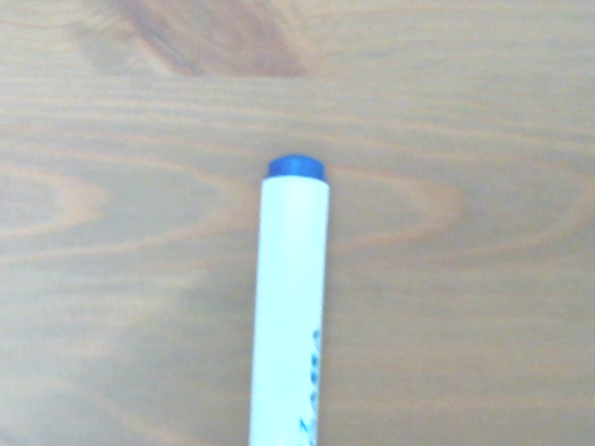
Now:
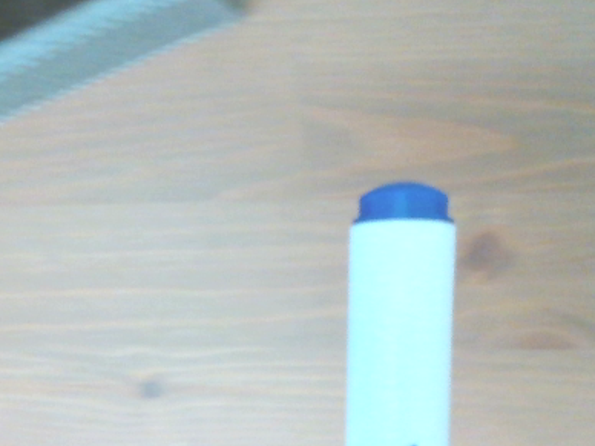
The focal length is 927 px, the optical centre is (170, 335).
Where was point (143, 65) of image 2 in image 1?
out of view
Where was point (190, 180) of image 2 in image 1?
out of view
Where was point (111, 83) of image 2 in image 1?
out of view
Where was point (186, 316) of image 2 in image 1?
out of view
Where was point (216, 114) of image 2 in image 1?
out of view
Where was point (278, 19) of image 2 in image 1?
out of view
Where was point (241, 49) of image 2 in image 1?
out of view
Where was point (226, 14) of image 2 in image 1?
out of view
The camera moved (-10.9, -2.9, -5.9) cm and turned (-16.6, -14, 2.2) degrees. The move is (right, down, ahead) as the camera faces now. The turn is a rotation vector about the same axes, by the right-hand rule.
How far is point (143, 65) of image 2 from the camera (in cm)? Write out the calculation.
In image 1: out of view, so can't triangulate
Depth by eye ≈ 27.4 cm
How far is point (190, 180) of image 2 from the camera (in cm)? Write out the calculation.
In image 1: out of view, so can't triangulate
Depth by eye ≈ 28.1 cm
